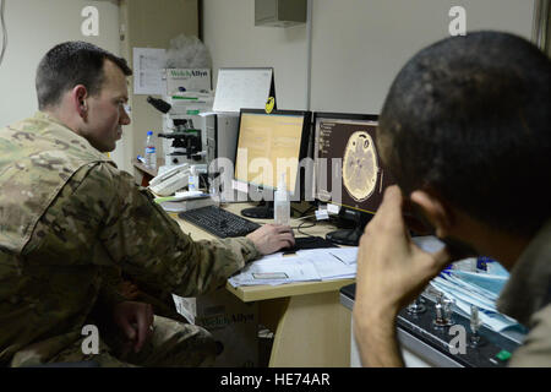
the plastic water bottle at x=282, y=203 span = 0.5 ft.
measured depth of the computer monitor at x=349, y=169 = 7.7 ft.
